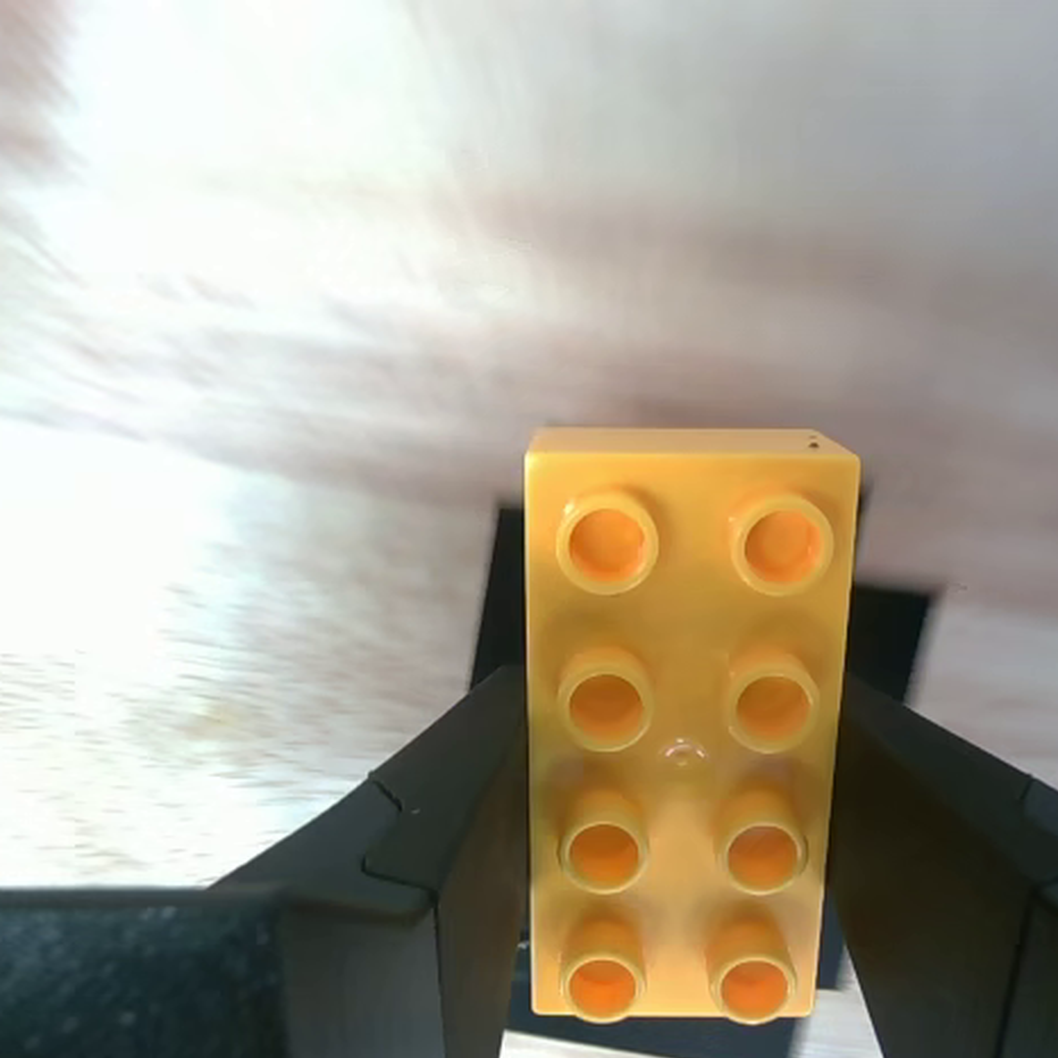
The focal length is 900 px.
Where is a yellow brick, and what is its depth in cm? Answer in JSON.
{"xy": [686, 550], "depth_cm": 9.0}
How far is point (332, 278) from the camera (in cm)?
13.5
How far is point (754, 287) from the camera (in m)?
0.134
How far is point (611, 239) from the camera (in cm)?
13.3
